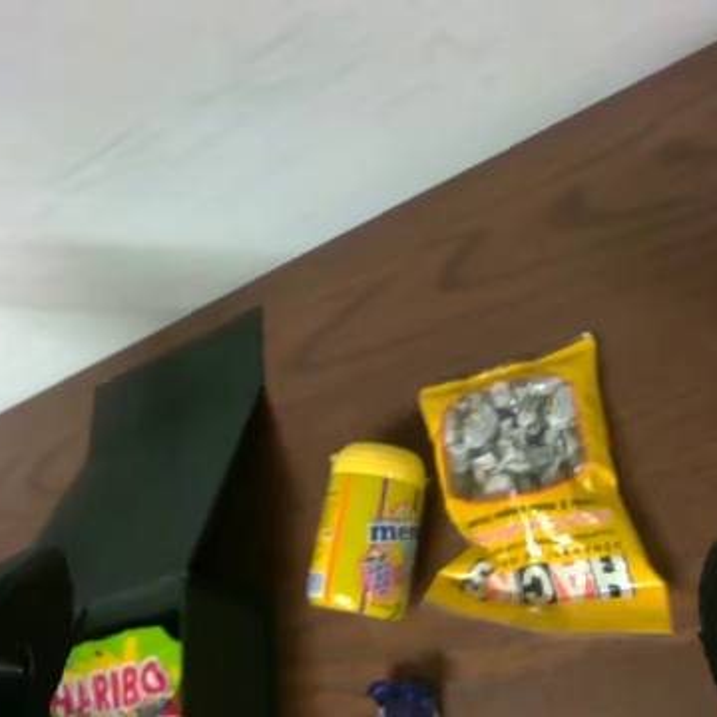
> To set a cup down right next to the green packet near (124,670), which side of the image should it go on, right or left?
left
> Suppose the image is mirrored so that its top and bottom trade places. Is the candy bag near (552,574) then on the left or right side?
right
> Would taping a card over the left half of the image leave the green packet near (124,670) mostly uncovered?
no
